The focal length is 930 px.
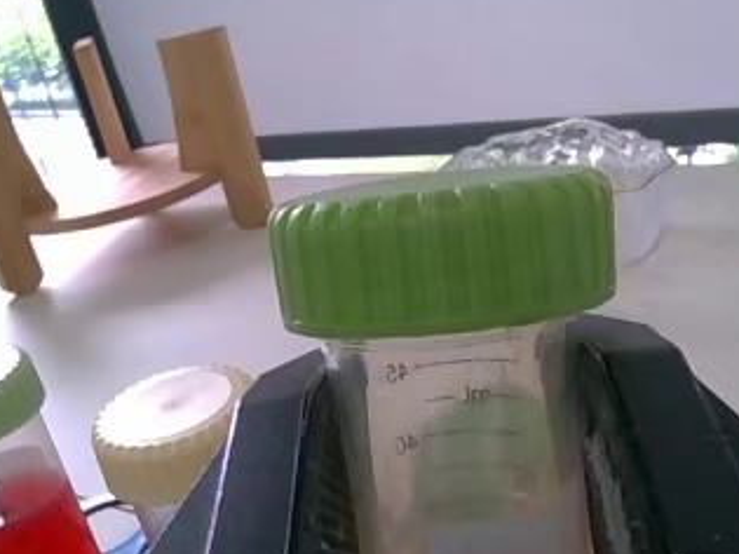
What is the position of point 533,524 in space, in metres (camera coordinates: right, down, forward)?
(0.017, 0.025, 0.092)

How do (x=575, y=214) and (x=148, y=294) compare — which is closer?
(x=575, y=214)

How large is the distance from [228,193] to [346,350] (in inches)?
23.03

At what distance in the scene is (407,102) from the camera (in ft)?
2.540

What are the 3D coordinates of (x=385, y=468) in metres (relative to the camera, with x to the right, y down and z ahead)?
(0.002, 0.020, 0.094)

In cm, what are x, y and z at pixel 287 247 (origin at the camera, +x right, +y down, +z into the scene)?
(-0.8, -0.3, 8.9)

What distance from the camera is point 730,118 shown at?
0.627m

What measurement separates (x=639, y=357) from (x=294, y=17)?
756 mm

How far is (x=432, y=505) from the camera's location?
92mm

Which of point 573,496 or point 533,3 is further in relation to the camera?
point 533,3

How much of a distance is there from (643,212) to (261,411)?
0.421 meters

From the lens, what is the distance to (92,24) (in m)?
0.935

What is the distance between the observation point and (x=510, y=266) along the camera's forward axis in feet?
0.275

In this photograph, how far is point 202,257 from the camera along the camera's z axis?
0.638 m

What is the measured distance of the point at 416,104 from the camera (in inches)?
30.30

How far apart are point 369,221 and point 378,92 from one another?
71.7 centimetres

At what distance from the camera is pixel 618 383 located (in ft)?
0.278

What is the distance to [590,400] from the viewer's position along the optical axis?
0.092m

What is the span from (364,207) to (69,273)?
2.027 feet

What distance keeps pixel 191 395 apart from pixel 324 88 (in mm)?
650
